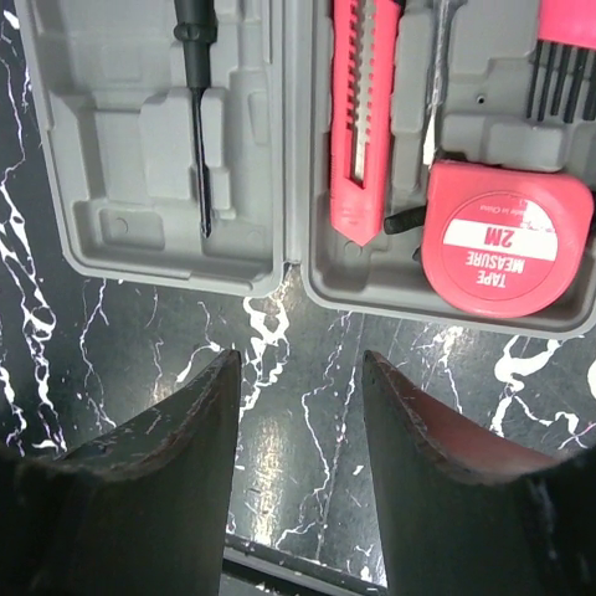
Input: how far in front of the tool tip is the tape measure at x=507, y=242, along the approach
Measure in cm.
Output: 5
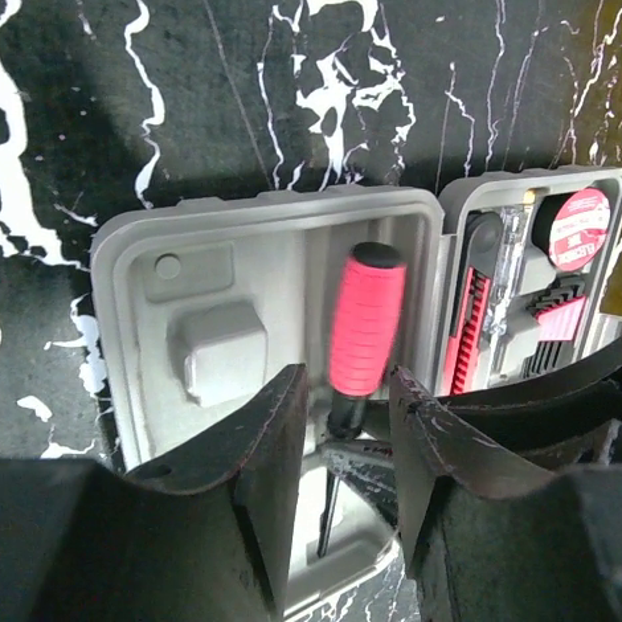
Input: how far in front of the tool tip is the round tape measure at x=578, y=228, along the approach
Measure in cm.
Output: 11
